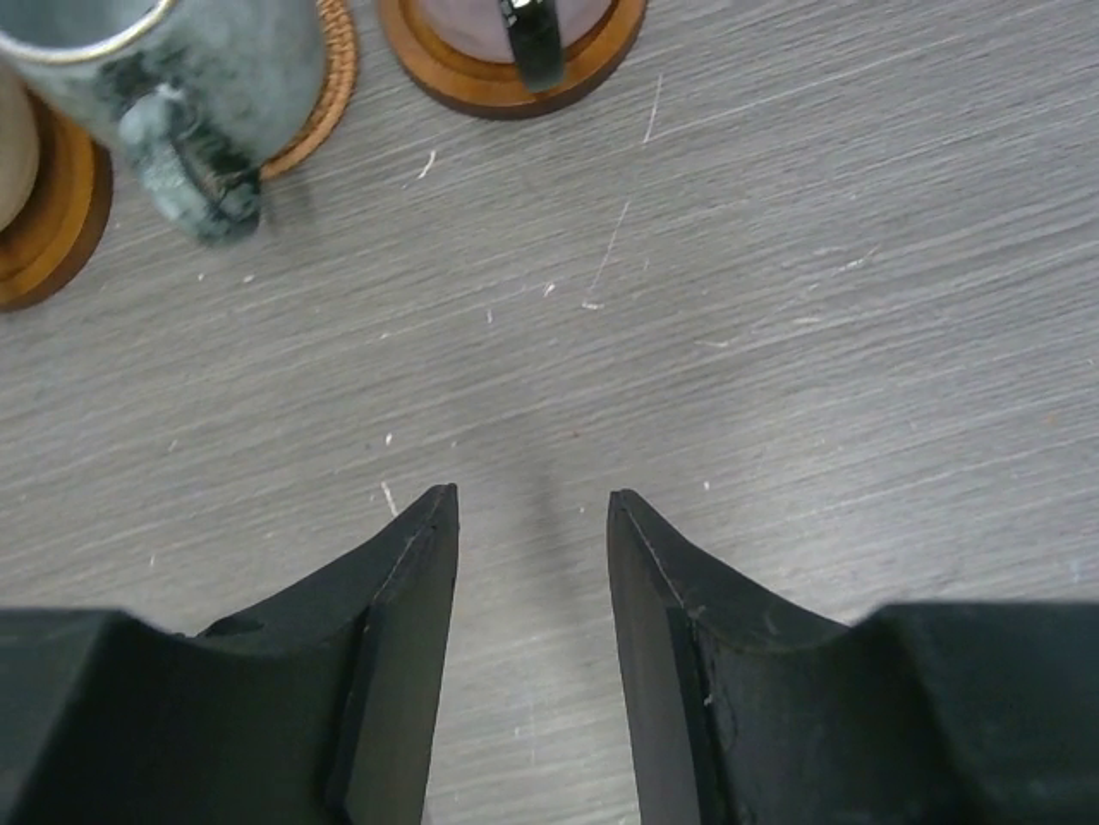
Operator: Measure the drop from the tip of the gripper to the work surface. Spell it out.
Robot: One hundred ten millimetres
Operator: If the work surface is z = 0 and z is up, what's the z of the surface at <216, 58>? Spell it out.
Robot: Seventy-five millimetres
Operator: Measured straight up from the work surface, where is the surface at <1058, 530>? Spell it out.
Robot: Zero millimetres
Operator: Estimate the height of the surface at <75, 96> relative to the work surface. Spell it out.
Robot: Eighty-two millimetres
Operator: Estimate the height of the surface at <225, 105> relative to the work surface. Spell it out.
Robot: Sixty-three millimetres
